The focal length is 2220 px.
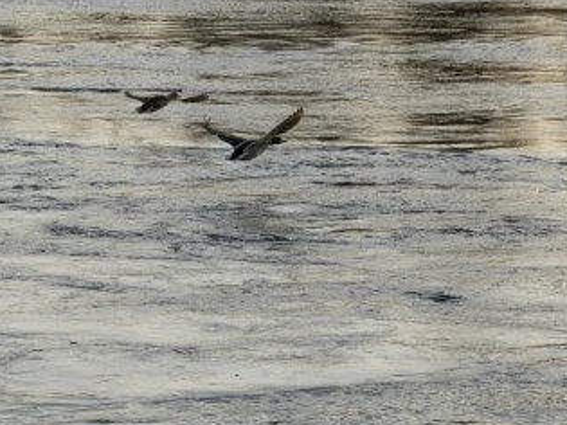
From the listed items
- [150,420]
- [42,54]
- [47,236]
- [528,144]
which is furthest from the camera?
[42,54]

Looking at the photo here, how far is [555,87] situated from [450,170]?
12.3 ft

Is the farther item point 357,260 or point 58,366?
point 357,260

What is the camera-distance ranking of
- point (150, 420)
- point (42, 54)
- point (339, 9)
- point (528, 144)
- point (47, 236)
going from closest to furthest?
point (150, 420) < point (47, 236) < point (528, 144) < point (42, 54) < point (339, 9)

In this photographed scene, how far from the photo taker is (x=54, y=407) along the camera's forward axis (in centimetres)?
584

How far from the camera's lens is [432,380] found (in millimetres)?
6178

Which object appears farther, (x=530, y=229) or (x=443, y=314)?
(x=530, y=229)

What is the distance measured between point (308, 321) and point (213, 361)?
662 millimetres

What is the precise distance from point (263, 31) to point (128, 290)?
35.1ft

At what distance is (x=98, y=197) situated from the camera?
9625mm

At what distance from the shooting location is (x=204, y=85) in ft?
46.5

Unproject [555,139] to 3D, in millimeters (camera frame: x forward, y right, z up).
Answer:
(11610, 1422, 381)

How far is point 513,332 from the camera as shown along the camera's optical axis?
6865 mm

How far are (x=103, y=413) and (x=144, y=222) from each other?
10.6 ft

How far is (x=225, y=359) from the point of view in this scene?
21.1 ft

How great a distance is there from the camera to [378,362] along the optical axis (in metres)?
6.42

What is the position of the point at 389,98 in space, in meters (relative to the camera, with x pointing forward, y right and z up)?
(13.55, 0.65, 0.70)

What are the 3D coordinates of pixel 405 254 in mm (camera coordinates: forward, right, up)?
(8263, 455, -157)

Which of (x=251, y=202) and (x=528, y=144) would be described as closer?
(x=251, y=202)

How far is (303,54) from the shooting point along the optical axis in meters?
16.2

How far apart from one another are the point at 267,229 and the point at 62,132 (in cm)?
319

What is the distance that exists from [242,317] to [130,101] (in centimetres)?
621

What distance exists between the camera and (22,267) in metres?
7.95
